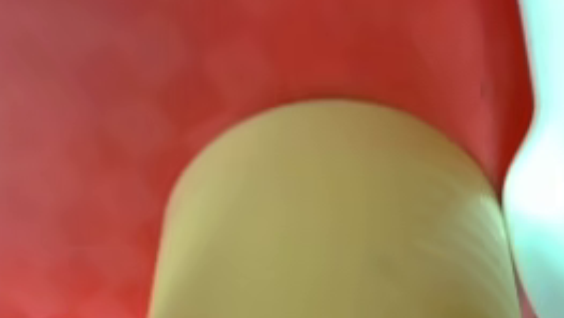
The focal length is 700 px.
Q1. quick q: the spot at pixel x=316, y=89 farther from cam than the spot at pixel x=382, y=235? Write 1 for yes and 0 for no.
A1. 1

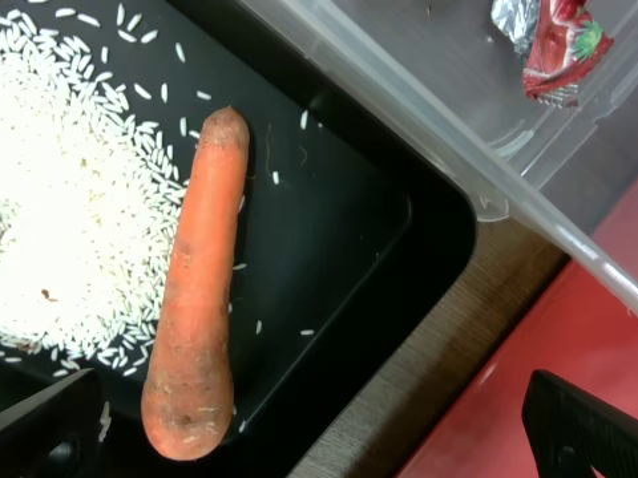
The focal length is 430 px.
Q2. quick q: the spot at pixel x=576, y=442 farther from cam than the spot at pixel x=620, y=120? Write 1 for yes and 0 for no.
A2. 0

